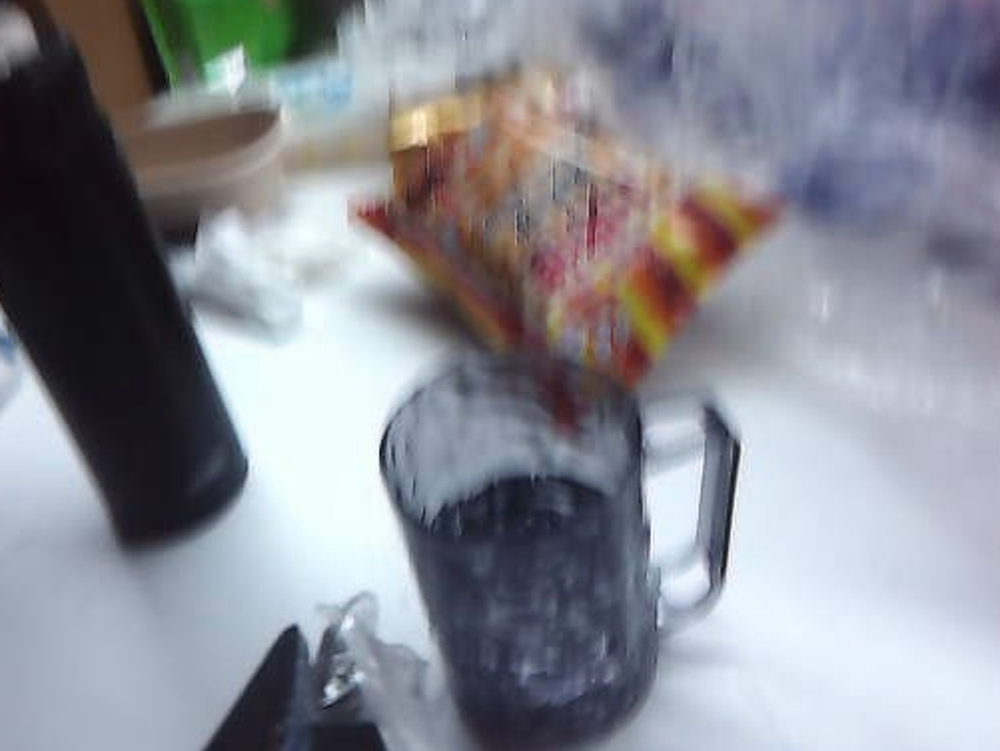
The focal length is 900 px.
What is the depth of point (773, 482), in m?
0.35
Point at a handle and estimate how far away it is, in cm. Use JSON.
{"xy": [703, 560], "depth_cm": 31.3}
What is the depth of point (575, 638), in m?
0.25
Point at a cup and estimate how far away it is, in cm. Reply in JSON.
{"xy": [513, 460], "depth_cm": 31.3}
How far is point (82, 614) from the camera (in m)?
0.37
